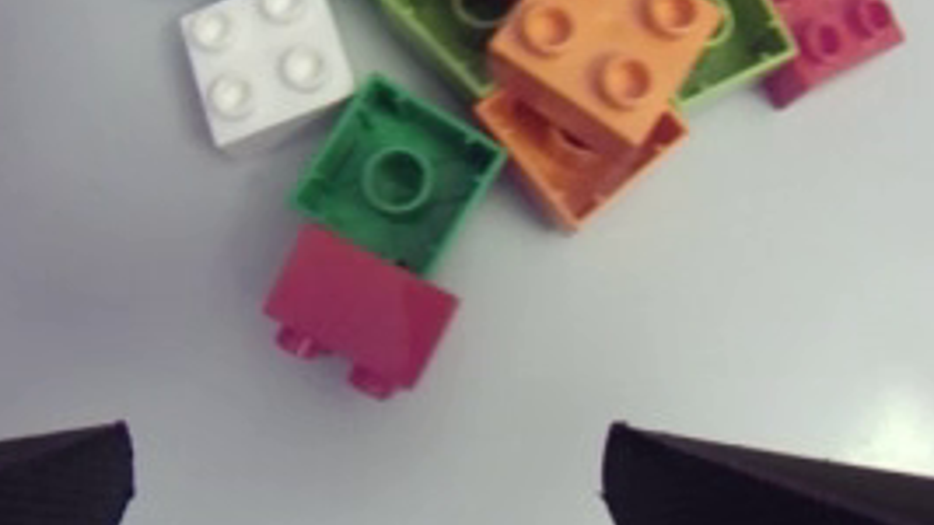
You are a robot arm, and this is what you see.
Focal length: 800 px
what length is the red brick seen at (362,306) 3.1 cm
Find the distance between the red brick seen at (362,306) and the camera. 14.4 cm
Grasp planning: width of the red brick seen at (362,306)? 2.0 cm
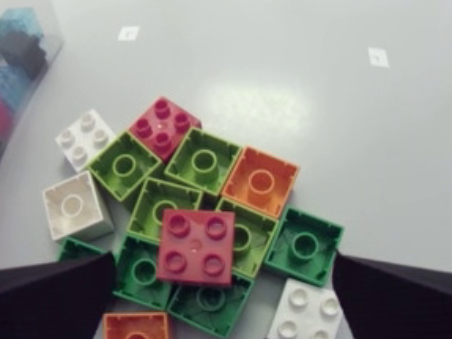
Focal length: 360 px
Find the distance between the white brick seen at (304,314) and the camera. 15.6 cm
